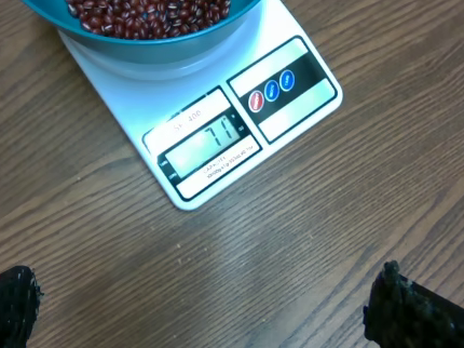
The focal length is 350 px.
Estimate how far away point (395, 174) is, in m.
0.273
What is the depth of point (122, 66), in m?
0.229
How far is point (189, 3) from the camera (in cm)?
23.4
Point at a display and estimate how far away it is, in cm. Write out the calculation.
Location: (216, 135)
Opposite edges: (173, 166), (232, 125)
Apparent size = √((232 − 173)² + (166 − 125)²) = 72 px
Actual size ≈ 5.1 cm
Distance = focal length × actual size / apparent size = 350 × 5.1 / 72 = 24.8 cm
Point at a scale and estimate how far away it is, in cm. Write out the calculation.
Location: (212, 109)
Opposite edges: (121, 126), (288, 12)
Apparent size = √((288 − 121)² + (126 − 12)²) = 202 px
Actual size ≈ 15.0 cm
Distance = focal length × actual size / apparent size = 350 × 15.0 / 202 = 26.0 cm
